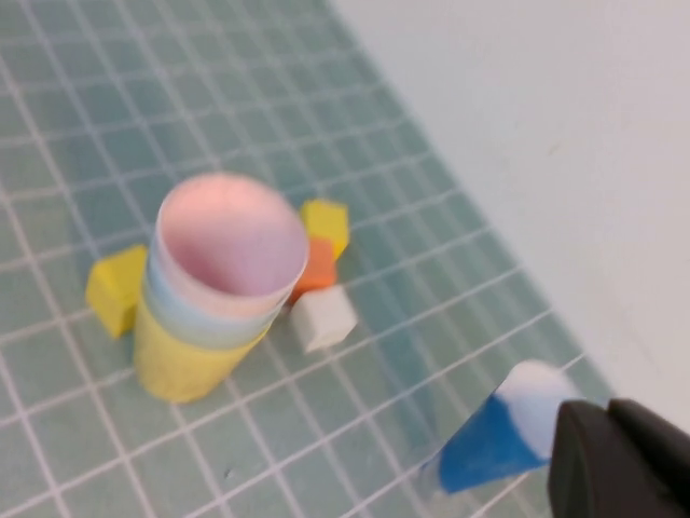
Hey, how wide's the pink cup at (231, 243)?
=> Roughly 77 millimetres.
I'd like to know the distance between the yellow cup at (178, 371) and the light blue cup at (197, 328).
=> Roughly 55 millimetres.
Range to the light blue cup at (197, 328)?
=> Roughly 335 millimetres.
